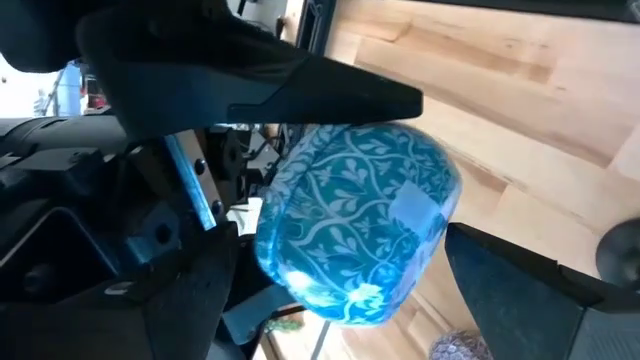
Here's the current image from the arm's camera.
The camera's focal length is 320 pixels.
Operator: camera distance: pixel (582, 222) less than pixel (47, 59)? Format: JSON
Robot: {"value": false}
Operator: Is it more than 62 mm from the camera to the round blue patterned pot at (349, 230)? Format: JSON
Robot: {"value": true}
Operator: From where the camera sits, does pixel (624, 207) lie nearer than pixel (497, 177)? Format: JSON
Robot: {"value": true}
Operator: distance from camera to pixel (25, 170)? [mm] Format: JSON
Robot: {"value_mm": 96}
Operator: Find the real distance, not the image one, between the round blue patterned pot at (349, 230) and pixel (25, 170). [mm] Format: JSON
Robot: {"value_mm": 99}
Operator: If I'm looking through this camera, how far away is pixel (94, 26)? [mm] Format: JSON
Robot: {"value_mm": 70}
